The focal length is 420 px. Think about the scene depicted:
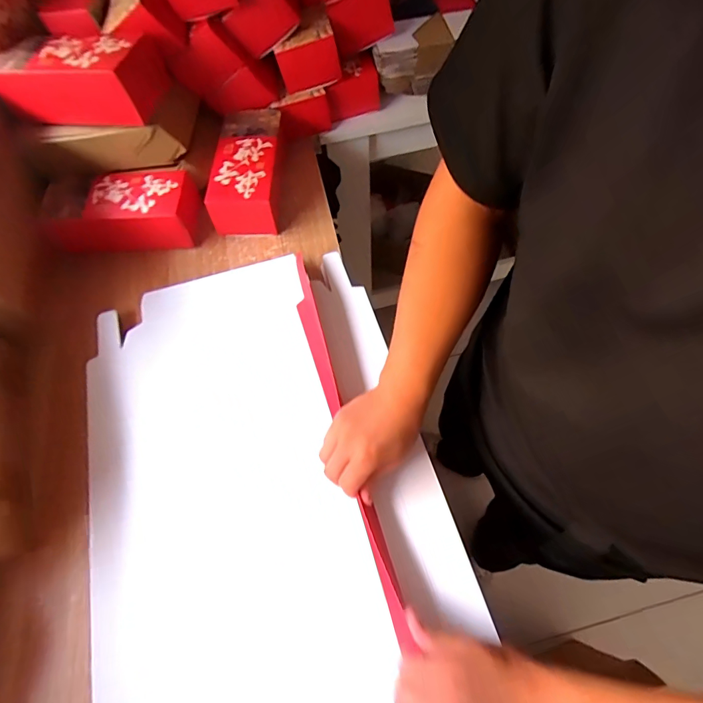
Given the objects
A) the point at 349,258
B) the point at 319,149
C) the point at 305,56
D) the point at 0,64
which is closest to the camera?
the point at 0,64

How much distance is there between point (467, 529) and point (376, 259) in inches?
35.25

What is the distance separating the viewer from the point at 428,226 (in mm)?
351

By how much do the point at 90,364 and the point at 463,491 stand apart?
110.5cm

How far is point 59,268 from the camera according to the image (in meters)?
0.55

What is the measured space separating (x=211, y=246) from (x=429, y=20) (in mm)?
518

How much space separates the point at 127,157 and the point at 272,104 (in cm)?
23.2

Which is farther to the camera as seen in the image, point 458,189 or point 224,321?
point 224,321

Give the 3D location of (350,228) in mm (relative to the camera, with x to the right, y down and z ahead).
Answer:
(-2, -287, 973)

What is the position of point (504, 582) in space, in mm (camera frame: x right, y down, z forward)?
(420, 632, 1145)

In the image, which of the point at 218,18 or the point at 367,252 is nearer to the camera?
the point at 218,18

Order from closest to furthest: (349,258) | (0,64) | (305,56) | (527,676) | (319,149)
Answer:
(527,676) → (0,64) → (305,56) → (319,149) → (349,258)

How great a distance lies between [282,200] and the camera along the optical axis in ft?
2.07

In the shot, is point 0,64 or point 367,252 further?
point 367,252

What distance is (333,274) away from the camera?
0.58 m

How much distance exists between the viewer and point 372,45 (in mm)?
675

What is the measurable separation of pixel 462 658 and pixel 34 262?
0.63 m

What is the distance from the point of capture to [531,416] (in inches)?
12.17

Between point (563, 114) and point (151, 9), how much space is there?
518mm

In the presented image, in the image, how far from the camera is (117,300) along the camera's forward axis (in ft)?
1.96

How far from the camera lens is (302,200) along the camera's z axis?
25.92 inches

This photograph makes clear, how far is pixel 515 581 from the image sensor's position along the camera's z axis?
1.14m

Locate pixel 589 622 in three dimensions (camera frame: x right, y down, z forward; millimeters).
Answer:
(606, 693, 1067)
